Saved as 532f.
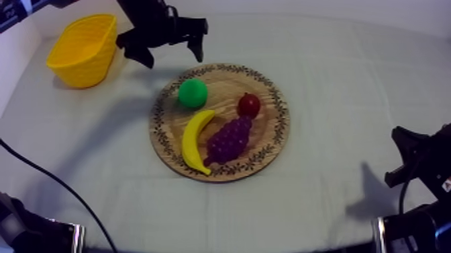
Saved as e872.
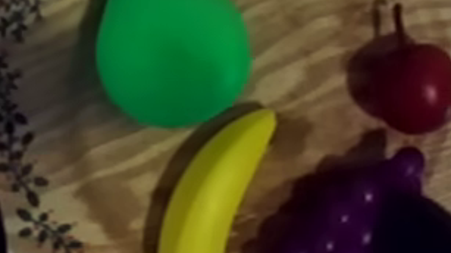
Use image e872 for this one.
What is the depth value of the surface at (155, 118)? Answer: 0.258 m
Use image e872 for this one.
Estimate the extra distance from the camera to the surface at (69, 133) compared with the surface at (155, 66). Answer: 0.045 m
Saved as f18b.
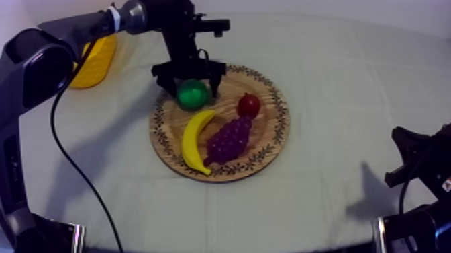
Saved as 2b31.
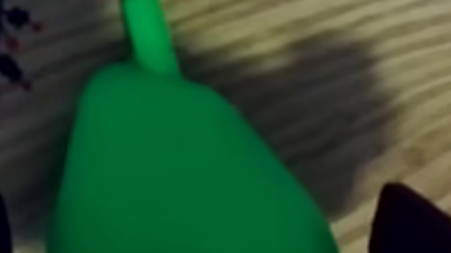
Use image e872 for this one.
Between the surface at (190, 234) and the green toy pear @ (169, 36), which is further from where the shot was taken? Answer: The surface at (190, 234)
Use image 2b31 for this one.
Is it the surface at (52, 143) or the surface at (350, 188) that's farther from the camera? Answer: The surface at (350, 188)
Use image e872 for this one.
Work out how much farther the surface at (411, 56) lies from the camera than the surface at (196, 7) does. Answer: 0.055 m
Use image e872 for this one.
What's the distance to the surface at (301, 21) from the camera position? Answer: 0.307 m
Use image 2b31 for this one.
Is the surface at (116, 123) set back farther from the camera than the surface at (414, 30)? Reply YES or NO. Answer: NO
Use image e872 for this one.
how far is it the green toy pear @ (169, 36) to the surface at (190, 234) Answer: 0.104 m
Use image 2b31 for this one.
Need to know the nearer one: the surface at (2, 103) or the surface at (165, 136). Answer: The surface at (165, 136)
